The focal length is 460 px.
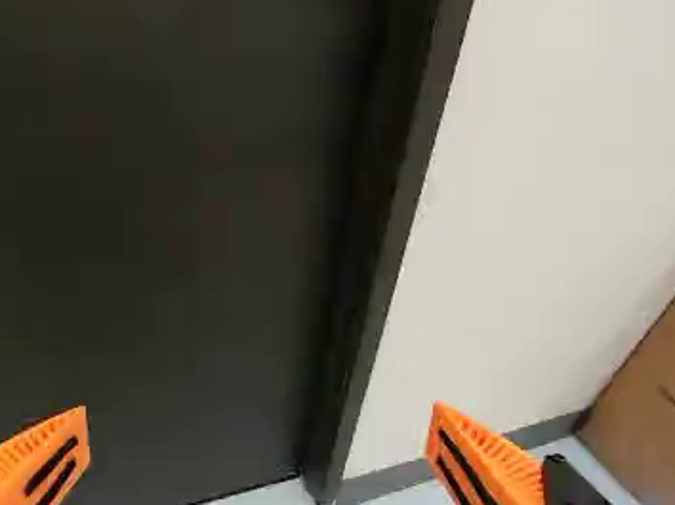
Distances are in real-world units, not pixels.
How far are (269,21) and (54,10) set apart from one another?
8.08 inches

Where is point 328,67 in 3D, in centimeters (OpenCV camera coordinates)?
(-1.4, -20.3, 54.3)

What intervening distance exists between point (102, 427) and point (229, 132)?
52.7 centimetres

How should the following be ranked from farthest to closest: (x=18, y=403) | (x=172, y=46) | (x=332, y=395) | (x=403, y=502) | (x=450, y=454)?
(x=403, y=502), (x=332, y=395), (x=18, y=403), (x=172, y=46), (x=450, y=454)

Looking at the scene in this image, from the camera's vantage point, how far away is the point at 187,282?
0.605m

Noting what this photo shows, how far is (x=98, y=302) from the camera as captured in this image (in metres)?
0.562

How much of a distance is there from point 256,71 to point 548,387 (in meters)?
0.896

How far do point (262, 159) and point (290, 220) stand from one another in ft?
0.321

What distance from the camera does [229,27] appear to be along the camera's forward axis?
0.474 metres

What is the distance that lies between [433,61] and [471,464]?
42.8 centimetres

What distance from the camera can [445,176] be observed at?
595 mm

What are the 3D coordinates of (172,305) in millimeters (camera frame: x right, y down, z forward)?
(-235, 74, 614)

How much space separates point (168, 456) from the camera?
779mm

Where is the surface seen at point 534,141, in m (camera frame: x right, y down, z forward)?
(0.229, -0.128, 0.624)

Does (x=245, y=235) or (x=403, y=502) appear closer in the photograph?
(x=245, y=235)

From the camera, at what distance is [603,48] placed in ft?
1.925

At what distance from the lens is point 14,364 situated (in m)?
0.553

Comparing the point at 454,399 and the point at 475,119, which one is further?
the point at 454,399

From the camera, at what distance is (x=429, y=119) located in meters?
0.526

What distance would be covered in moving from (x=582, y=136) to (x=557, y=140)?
37 mm

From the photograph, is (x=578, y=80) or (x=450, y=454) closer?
(x=450, y=454)

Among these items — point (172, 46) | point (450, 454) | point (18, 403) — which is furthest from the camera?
point (18, 403)

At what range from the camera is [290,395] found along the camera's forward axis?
2.721 ft
